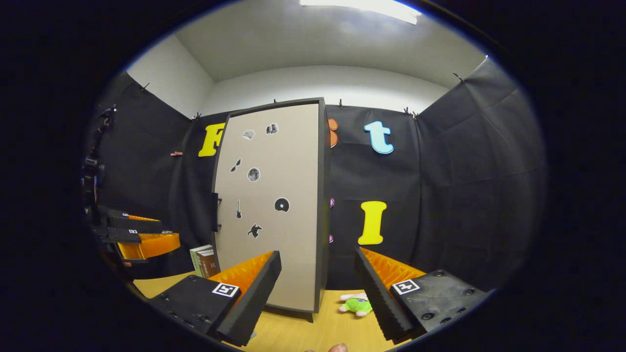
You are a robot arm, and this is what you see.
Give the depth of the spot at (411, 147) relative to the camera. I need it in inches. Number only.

35.8

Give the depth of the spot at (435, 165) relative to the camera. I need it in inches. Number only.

30.4

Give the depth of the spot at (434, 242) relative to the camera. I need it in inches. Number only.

26.0

